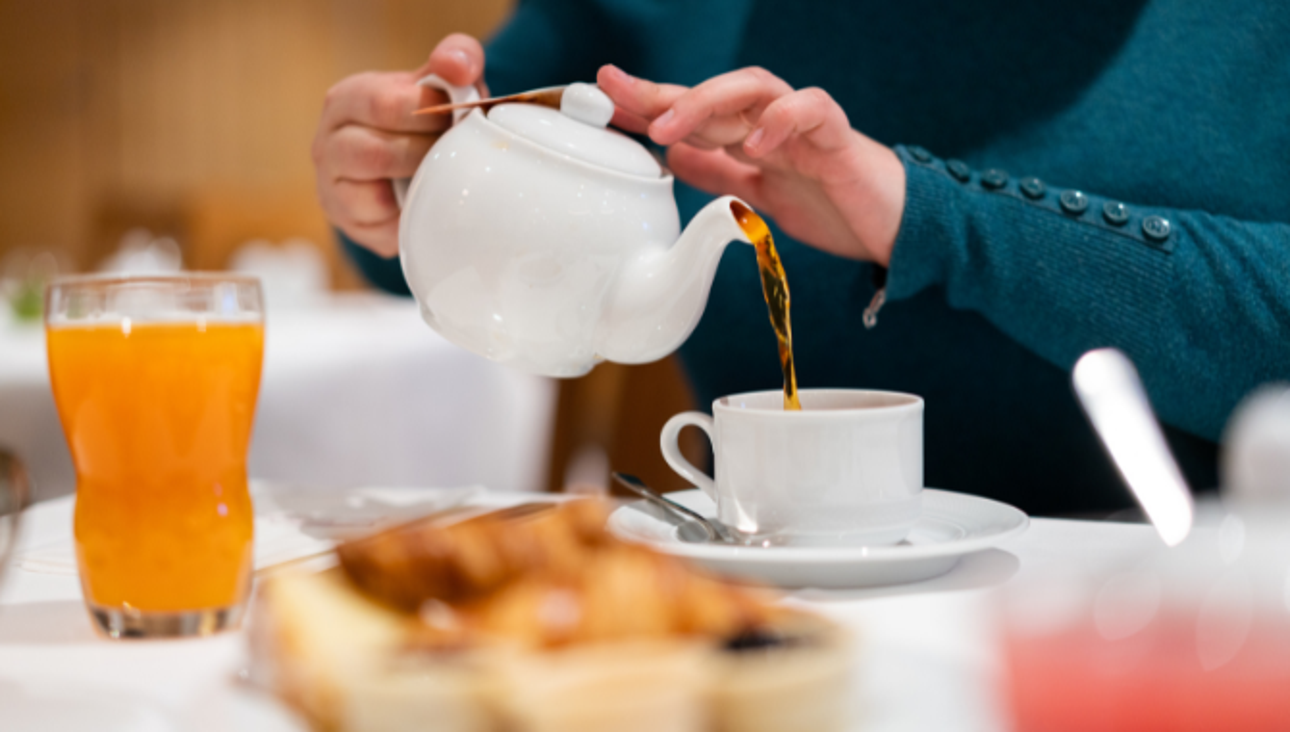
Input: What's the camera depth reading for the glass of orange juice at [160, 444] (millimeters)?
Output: 564 millimeters
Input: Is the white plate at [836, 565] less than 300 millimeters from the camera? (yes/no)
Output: no
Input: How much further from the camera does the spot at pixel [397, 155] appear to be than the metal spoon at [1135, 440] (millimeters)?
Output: 174 millimeters
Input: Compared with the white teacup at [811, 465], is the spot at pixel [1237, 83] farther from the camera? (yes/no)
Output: yes
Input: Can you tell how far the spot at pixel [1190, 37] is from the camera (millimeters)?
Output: 841 millimeters
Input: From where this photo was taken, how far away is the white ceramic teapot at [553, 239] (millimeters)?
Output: 625 millimeters
